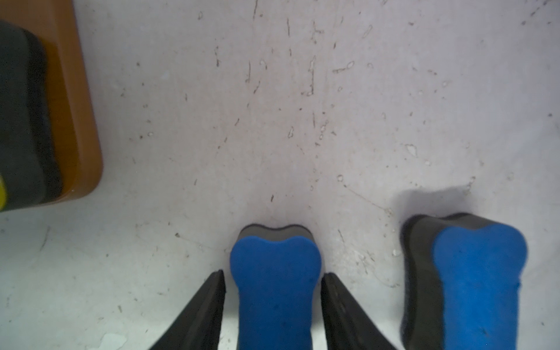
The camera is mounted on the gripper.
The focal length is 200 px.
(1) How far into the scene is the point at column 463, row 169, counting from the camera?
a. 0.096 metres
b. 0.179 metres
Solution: a
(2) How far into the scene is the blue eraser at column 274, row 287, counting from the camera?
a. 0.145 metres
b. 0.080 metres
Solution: b
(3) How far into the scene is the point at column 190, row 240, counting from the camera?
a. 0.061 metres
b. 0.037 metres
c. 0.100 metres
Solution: c
